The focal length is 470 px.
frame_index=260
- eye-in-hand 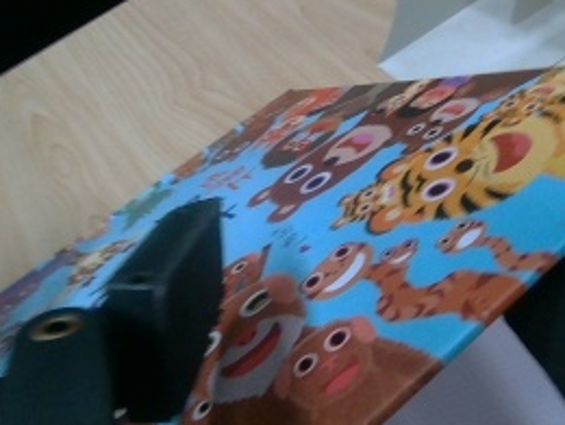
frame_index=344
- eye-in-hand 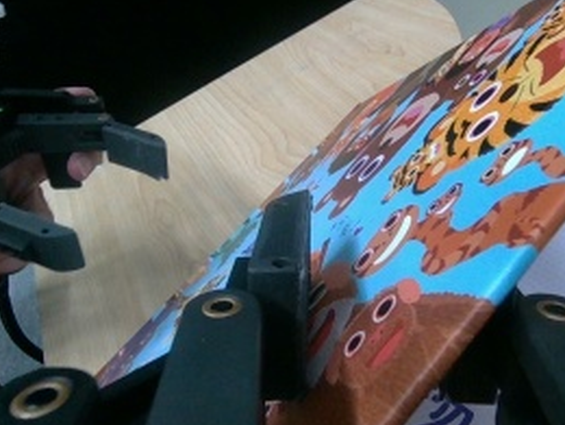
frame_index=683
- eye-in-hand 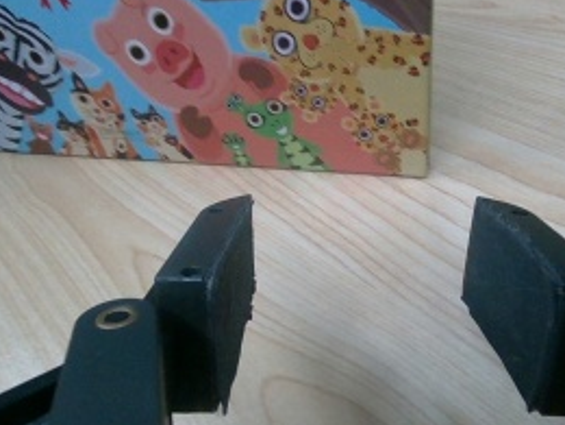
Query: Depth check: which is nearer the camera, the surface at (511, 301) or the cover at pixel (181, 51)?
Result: surface at (511, 301)
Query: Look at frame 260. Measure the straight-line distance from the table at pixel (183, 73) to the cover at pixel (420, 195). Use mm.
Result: 324
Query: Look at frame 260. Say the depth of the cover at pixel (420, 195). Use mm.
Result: 107
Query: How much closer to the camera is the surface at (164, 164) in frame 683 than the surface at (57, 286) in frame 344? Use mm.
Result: 188
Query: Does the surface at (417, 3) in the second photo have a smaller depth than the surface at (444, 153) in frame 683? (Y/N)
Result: N
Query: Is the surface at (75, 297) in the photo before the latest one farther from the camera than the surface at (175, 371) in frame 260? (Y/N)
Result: Y
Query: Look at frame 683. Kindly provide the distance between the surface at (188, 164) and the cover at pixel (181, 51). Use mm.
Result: 54
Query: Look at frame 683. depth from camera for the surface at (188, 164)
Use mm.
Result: 214
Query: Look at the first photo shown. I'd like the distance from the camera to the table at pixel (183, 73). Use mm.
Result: 390
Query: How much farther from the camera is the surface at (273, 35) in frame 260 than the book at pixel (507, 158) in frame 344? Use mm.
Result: 301
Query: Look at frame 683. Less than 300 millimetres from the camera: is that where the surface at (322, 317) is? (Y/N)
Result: Y
